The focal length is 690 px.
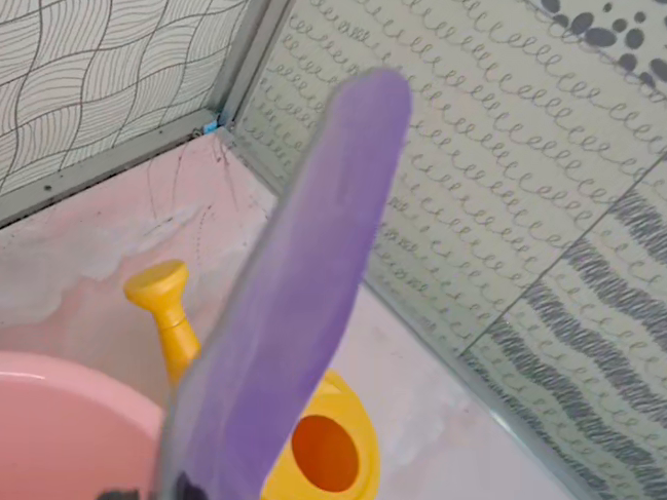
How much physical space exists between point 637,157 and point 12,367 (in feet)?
1.59

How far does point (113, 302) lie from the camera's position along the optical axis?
536 mm

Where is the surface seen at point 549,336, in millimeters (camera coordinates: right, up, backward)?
(176, -64, -697)

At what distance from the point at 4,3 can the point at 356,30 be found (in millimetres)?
358

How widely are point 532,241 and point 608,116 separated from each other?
0.403ft

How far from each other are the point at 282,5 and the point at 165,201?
224 mm

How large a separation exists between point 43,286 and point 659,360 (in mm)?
489

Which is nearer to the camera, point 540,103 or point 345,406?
point 345,406

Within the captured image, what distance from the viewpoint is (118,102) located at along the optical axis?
1.992ft

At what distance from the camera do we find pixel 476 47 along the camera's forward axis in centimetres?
61.9

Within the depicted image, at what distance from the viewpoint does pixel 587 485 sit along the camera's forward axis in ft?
2.41

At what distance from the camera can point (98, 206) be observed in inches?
23.04

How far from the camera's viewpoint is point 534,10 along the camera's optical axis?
58.2 cm

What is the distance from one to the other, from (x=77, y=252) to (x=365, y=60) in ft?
1.06

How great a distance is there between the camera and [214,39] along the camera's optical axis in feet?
2.22

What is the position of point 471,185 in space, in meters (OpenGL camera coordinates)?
(0.114, 0.059, -0.673)

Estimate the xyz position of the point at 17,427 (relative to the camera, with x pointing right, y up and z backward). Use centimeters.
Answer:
(-13.9, -7.4, -29.4)

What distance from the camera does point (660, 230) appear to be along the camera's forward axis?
606mm

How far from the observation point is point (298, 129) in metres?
0.76
